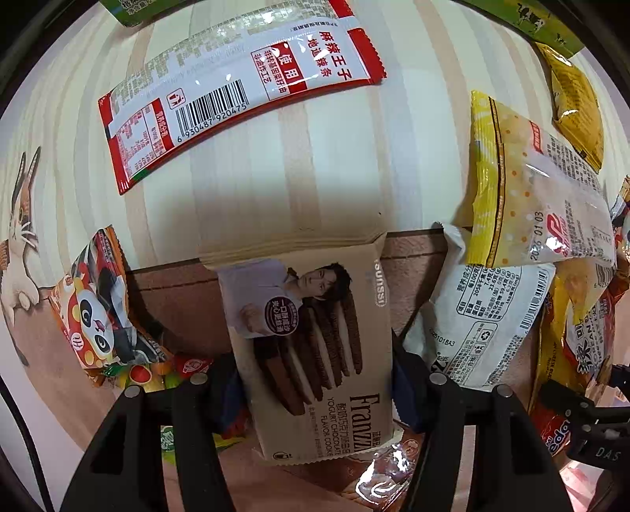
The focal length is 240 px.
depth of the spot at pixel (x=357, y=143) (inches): 4
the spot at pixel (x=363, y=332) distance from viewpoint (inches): 3
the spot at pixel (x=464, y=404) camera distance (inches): 2
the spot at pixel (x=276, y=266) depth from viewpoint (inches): 3
